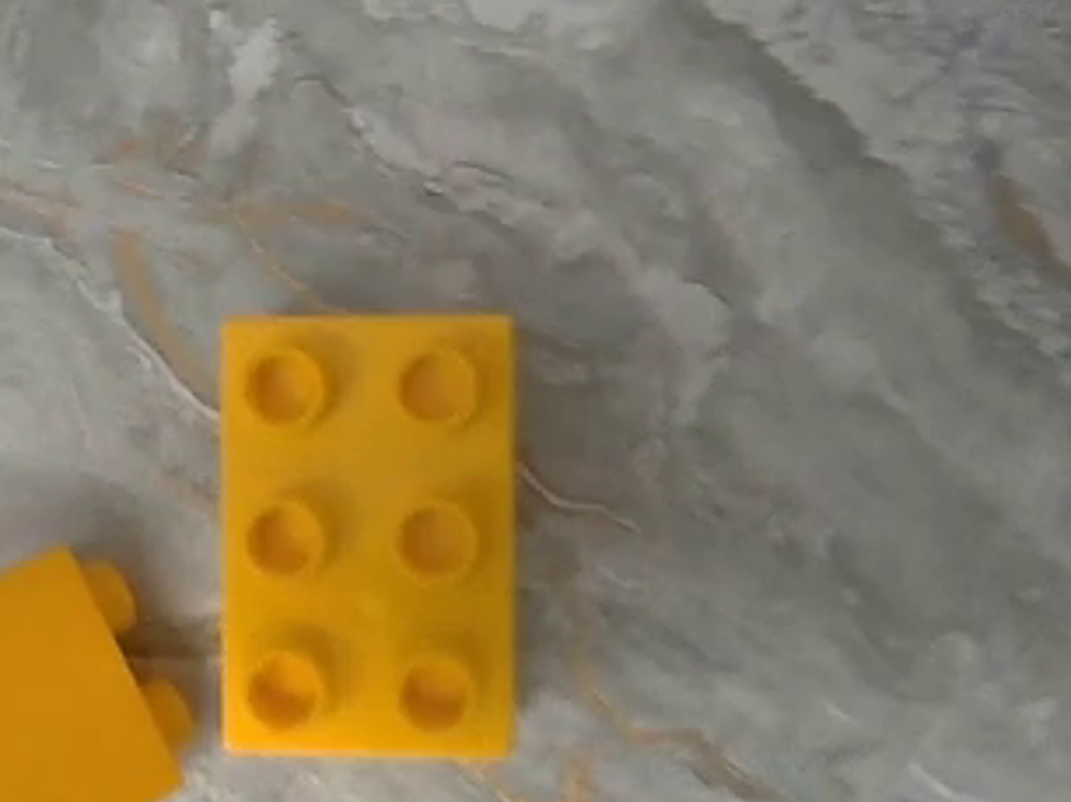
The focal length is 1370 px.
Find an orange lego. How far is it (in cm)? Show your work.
Location: (369, 425)
Endpoints: (367, 320), (367, 754)
Size in pixels = 754 - 320 = 434 px
True size ≈ 4.7 cm
Depth = focal length × true size / size in pixels = 1370 × 4.7 / 434 = 14.8 cm
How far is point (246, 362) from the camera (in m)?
0.145
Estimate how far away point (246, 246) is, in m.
0.168
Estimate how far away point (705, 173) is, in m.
0.162
